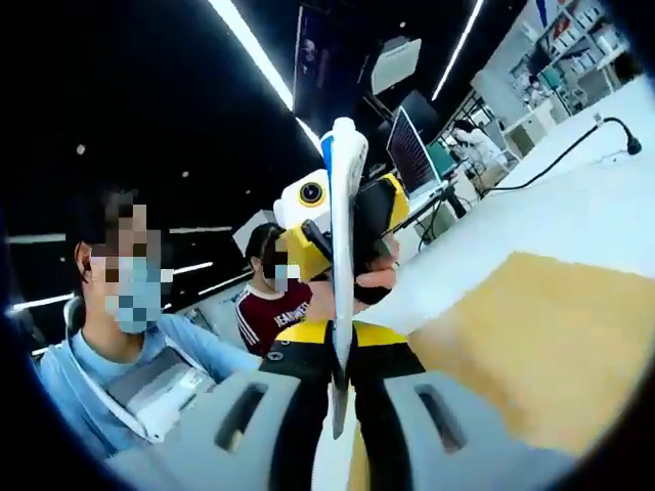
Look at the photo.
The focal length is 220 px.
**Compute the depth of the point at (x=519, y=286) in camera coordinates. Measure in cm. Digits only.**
13.5

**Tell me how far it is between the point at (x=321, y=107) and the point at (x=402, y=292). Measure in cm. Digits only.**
76.3

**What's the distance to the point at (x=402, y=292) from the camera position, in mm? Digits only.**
418

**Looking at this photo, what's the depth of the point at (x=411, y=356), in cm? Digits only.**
7.0

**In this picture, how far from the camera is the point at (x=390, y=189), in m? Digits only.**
0.096

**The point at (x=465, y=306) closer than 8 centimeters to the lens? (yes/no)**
no

